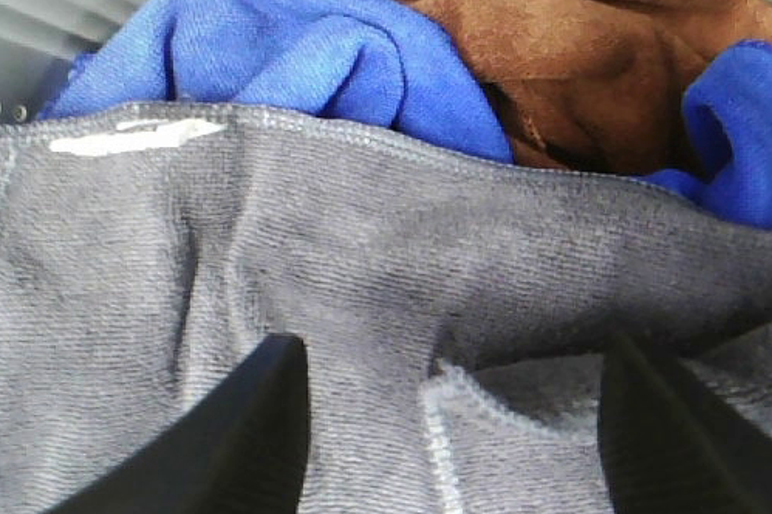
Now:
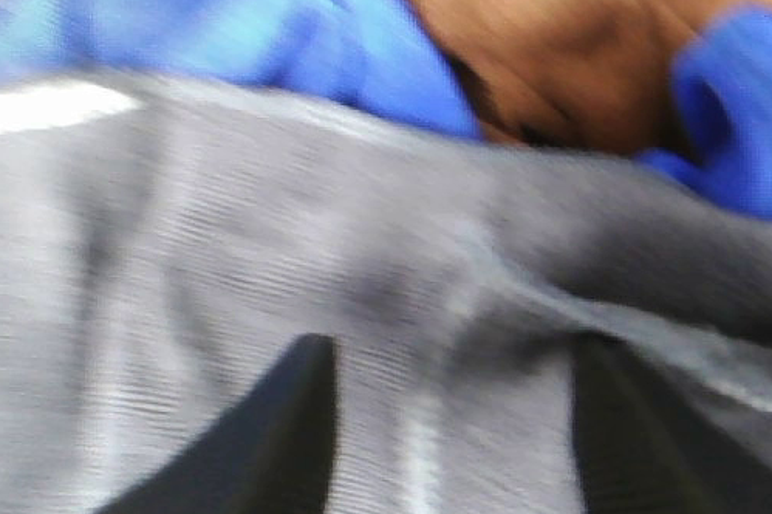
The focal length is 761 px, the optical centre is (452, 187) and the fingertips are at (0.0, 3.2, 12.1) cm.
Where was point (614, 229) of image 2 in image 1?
[626, 237]
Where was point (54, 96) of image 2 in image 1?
[156, 124]
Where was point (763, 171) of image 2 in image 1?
[757, 185]
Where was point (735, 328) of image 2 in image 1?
[720, 319]
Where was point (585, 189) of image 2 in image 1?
[603, 202]
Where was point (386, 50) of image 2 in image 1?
[434, 83]
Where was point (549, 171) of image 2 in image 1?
[574, 187]
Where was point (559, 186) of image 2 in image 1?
[581, 200]
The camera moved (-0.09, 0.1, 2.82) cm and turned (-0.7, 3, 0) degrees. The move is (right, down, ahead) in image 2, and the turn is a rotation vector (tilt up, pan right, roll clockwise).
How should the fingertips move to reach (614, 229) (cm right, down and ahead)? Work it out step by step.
Same point in image 1: (626, 237)
Lens distortion: small
Without the rotation = (626, 237) rotated by (0.7, -3, 0) degrees = (584, 227)
Parallax in x = 584 - 614 = -30 px
Pixels from centre = 584 - 452 = 132 px
Depth = (focal length × move right - pixels from centre × move ahead) / parallax = (761 × (-0.09) - 132 × 2.82) / (-30) = (-68.49 - 372.24) / (-30) = -440.73 / (-30) = 14.7 cm
Right of the camera = (x - centre x) × depth / focal length = (614 - 452) × 14.7 / 761 = 3.1 cm
Down from the camera = (y - centre y) × depth / focal length = (229 - 187) × 14.7 / 761 = 0.8 cm
Offset = (right, down, depth) - fingertips = (3.1, 0.8, 14.7) - (0.0, 3.2, 12.1) = (3.1, -2.4, 2.6) cm
Would closing now pinch that exact spot? no
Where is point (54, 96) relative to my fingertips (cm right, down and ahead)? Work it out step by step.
Same point in image 1: (156, 124)
Lens distortion: small
Without the rotation = (156, 124) rotated by (0.7, -3, 0) degrees = (109, 113)
Parallax in x = 109 - 54 = 55 px
Pixels from centre = 109 - 452 = -343 px
Depth = (focal length × move right - pixels from centre × move ahead) / parallax = (761 × (-0.09) - (-343) × 2.82) / 55 = (-68.49 - (-967.26)) / 55 = 898.77 / 55 = 16.3 cm
Right of the camera = (x - centre x) × depth / focal length = (54 - 452) × 16.3 / 761 = -8.5 cm
Down from the camera = (y - centre y) × depth / focal length = (96 - 187) × 16.3 / 761 = -1.9 cm
Offset = (right, down, depth) - fingertips = (-8.5, -1.9, 16.3) - (0.0, 3.2, 12.1) = (-8.5, -5.1, 4.2) cm
Would closing now pinch that exact spot? no
